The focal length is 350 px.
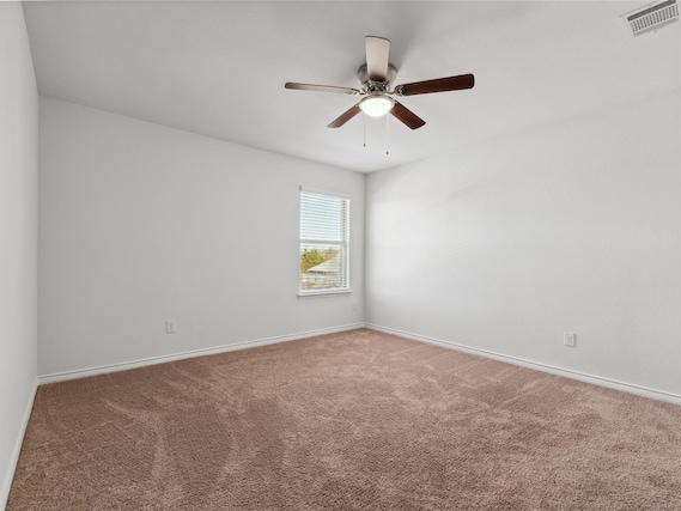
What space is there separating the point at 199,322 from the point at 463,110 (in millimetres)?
3378

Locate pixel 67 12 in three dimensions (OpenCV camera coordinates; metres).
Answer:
(-1.52, -1.35, 1.97)

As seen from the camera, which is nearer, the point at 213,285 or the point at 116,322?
the point at 116,322

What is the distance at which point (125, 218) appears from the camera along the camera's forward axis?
11.0 feet

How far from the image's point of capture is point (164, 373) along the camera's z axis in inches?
127

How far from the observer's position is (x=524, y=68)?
2432 millimetres

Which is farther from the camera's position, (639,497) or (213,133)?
(213,133)

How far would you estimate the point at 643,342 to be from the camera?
2.84 m

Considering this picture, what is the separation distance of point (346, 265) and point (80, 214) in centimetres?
323

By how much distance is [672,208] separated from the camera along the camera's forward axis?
2709 millimetres

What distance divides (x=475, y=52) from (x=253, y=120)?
2053mm

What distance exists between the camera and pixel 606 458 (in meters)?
1.93

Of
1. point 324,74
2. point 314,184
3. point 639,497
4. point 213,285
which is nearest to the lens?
point 639,497

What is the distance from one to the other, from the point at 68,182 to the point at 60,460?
2255 millimetres

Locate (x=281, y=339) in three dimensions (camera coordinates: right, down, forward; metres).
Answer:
(-0.74, 1.06, 4.45)

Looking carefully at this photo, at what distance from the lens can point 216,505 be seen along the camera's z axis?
155 cm

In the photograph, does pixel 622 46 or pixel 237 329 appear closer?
pixel 622 46

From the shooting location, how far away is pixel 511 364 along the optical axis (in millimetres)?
3623

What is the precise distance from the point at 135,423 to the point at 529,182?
3934 millimetres

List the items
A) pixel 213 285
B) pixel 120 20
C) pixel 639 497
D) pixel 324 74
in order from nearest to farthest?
pixel 639 497
pixel 120 20
pixel 324 74
pixel 213 285

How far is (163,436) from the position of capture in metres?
2.14

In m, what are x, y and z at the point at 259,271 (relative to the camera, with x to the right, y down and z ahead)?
(-0.99, 0.19, 4.27)

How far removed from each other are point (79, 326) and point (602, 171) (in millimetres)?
4784
